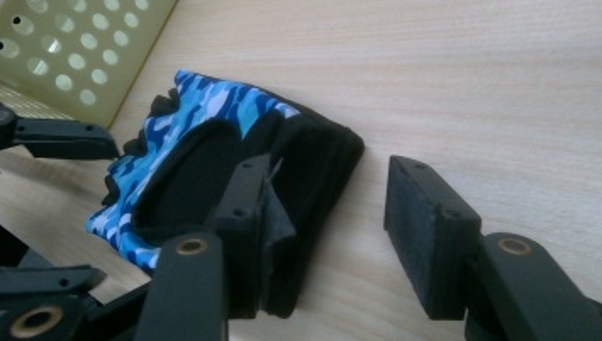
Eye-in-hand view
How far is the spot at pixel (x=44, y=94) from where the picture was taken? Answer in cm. 20.5 centimetres
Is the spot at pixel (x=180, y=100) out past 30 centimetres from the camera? No
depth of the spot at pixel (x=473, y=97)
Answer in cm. 12.7 centimetres
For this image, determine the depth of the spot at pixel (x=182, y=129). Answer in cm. 16.3 centimetres
